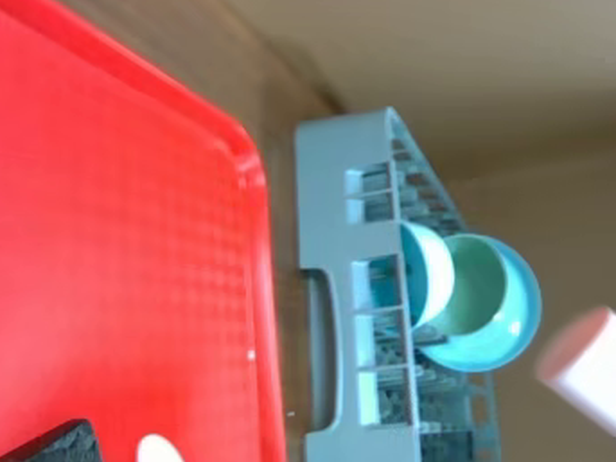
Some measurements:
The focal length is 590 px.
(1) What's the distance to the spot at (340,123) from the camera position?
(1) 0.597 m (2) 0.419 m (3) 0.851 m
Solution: (1) 0.597 m
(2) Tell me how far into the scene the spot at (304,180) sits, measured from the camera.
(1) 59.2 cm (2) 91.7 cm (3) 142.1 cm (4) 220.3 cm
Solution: (1) 59.2 cm
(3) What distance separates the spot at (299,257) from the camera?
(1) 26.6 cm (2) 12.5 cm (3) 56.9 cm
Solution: (3) 56.9 cm
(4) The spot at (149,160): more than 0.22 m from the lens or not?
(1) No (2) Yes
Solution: (2) Yes
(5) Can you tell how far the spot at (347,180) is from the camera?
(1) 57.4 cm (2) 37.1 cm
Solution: (1) 57.4 cm
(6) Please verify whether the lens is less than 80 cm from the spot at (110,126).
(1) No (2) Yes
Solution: (2) Yes
